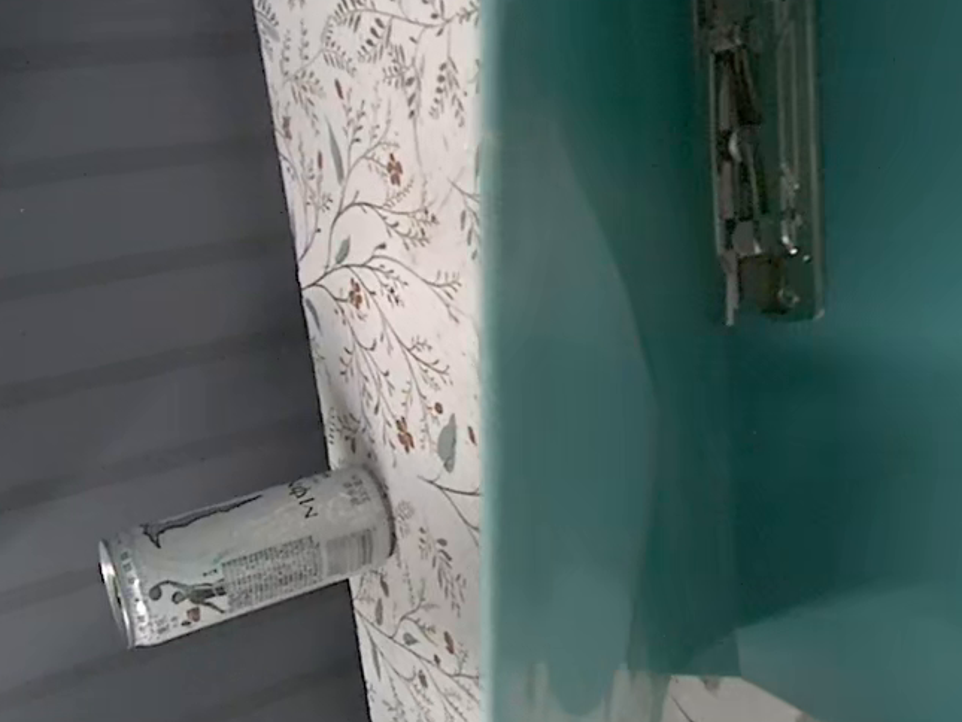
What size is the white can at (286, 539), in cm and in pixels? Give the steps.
True size ≈ 14.6 cm
Edges: (110, 598), (387, 506)
Size in pixels = √((387 − 110)² + (598 − 506)²) = 292 px
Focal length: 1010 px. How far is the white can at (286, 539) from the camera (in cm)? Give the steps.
Depth = focal length × true size / size in pixels = 1010 × 14.6 / 292 = 50.5 cm
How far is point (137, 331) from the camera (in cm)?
61.0
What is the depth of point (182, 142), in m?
0.605
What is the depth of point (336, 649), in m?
0.710
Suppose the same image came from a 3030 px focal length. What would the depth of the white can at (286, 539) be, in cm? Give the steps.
Depth = focal length × true size / size in pixels = 3030 × 14.6 / 292 = 151.5 cm
